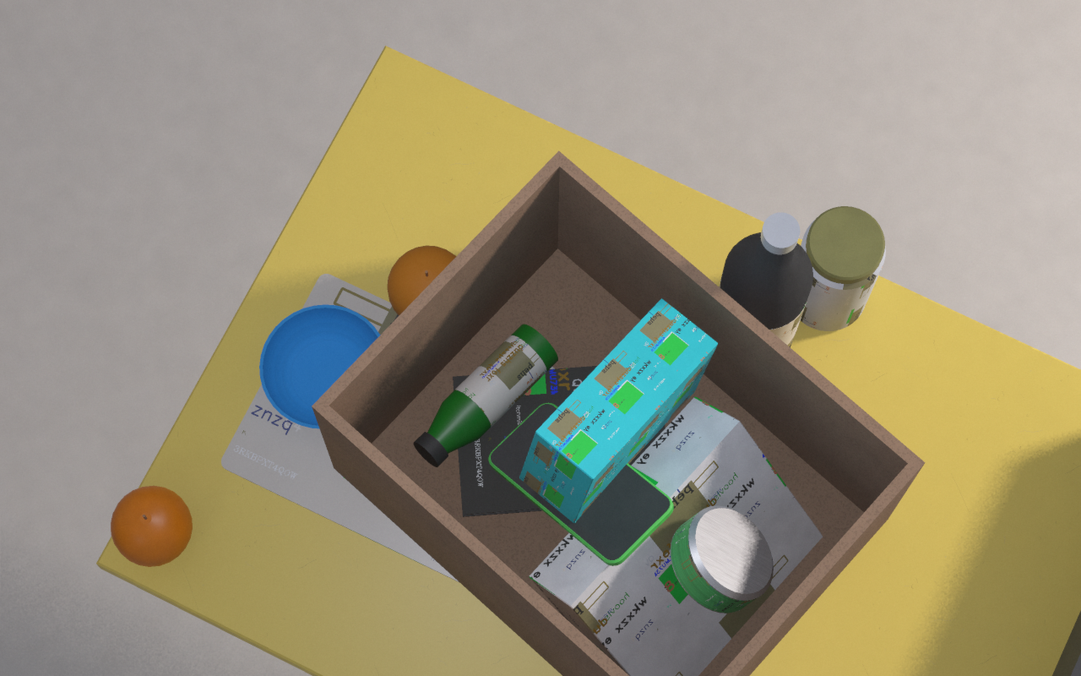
Input: For this image, determine the depth of the box @ x=616, y=410.
Output: 1.94m.
Input: Please report the distance between the lens and the spot at pixel x=597, y=138.
Output: 2.95m.
Input: Between the spot at pixel x=199, y=266 and the bottle @ x=487, y=394, what's the distance?
Output: 0.90m.
Input: How far does the can @ x=721, y=559 sit from the spot at pixel x=730, y=345?
Output: 0.20m.
Input: need distance the jar @ x=841, y=266 to the box @ x=616, y=410
Output: 0.27m.
Input: What's the distance to the bottle @ x=487, y=394 from the camera position?
Output: 2.09m.
